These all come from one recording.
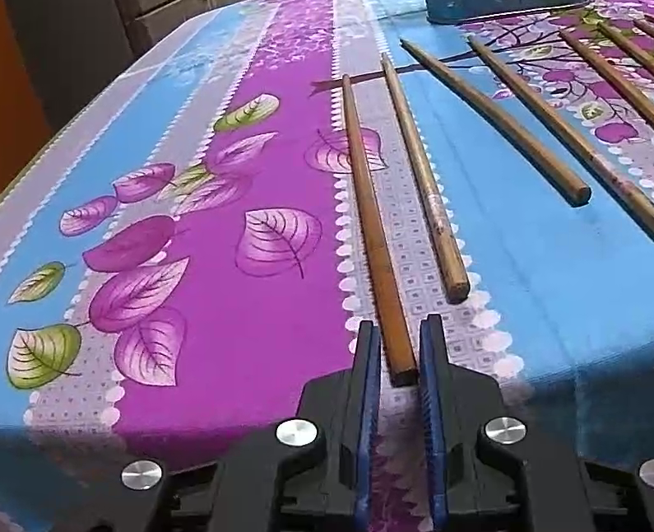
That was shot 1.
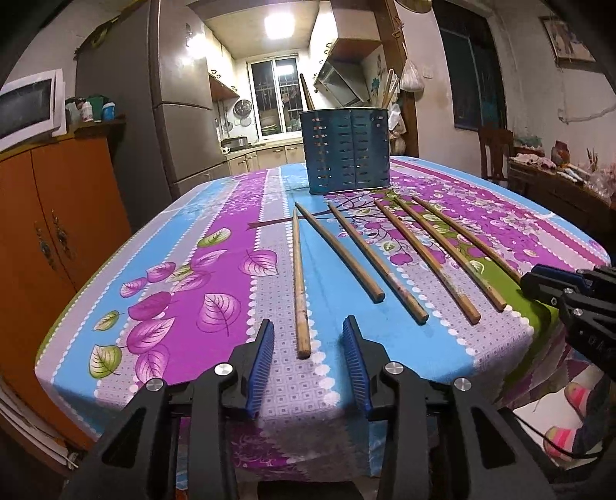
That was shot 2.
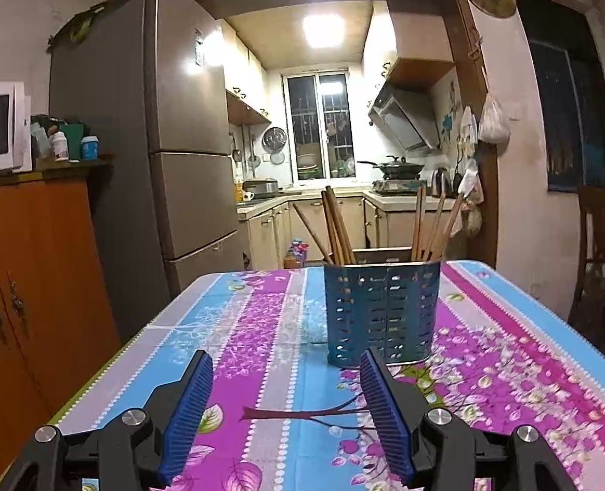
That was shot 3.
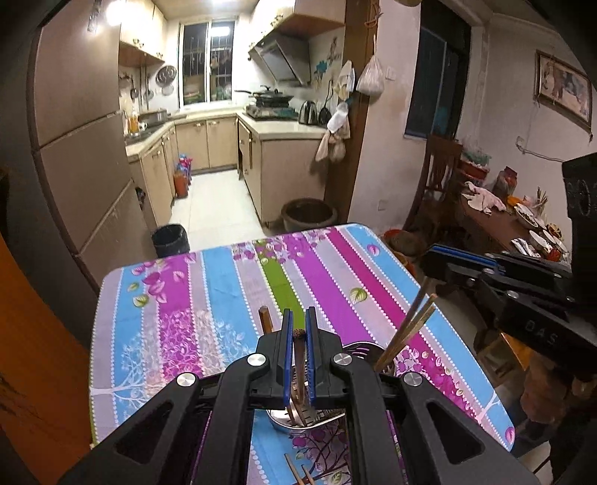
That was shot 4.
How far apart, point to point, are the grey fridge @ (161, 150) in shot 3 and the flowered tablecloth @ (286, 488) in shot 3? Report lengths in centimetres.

95.9

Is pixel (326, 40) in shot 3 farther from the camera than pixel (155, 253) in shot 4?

Yes.

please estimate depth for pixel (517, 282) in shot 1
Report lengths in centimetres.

14.5

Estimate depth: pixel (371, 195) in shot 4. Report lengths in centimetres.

160.3

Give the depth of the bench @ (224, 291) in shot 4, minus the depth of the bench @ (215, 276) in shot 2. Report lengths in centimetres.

26.7

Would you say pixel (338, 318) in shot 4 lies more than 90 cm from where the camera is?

No.

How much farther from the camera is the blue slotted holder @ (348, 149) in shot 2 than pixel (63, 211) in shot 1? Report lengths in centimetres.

6.9

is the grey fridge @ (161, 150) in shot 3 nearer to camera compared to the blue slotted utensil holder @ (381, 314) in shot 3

No.

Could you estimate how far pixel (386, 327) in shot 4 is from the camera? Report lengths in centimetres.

43.4

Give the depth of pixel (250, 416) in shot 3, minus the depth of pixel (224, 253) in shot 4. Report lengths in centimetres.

-23.7

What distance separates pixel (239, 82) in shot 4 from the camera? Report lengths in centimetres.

246.6

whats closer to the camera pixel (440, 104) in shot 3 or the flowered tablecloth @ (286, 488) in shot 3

flowered tablecloth @ (286, 488) in shot 3

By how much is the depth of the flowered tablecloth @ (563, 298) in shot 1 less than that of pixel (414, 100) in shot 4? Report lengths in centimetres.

107.9

